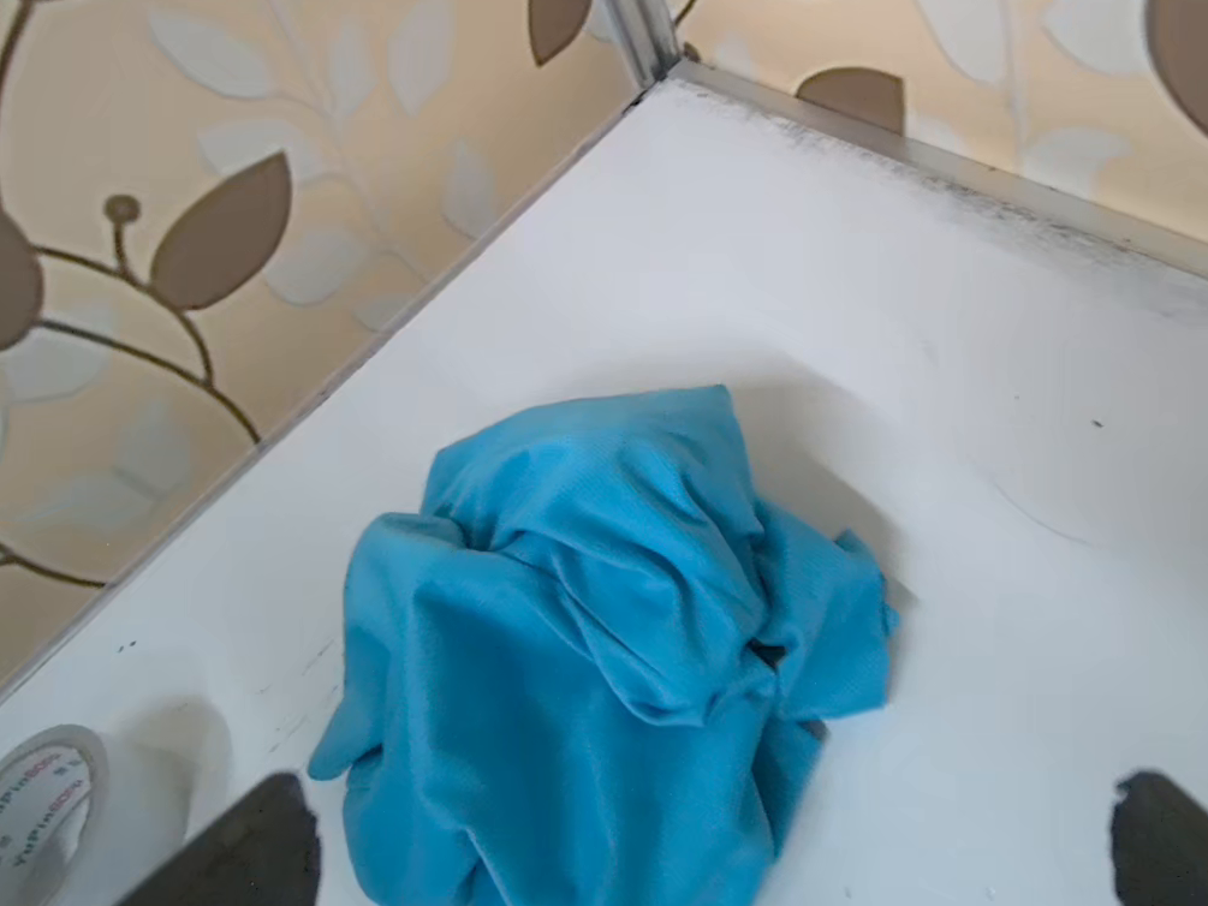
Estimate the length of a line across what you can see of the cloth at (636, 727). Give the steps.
Actual size ≈ 18.7 cm
Opposite edges: (414, 516), (774, 858)
Apparent size = √((774 − 414)² + (858 − 516)²) = 497 px
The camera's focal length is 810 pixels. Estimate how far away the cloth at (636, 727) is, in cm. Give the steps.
Distance = focal length × actual size / apparent size = 810 × 18.7 / 497 = 30.5 cm
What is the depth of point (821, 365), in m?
0.42
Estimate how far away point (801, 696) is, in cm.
31.9
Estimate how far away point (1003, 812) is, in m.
0.29
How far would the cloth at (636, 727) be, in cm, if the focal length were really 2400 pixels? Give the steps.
Distance = focal length × actual size / apparent size = 2400 × 18.7 / 497 = 90.3 cm
